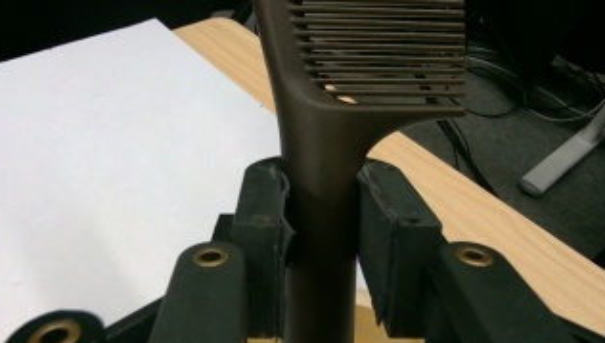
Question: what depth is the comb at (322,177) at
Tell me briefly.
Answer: Roughly 83 mm.

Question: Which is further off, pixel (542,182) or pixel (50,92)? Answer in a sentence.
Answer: My answer is pixel (542,182).

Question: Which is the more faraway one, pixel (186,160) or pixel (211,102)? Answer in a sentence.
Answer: I'd go with pixel (211,102).

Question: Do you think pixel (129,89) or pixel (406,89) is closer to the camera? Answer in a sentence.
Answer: It looks like pixel (406,89) is nearer.

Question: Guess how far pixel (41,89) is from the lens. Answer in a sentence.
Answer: That's 369 mm.

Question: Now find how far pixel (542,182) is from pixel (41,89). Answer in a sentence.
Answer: My estimate is 1277 mm.

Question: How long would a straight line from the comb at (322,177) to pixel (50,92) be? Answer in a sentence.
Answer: They're about 373 mm apart.

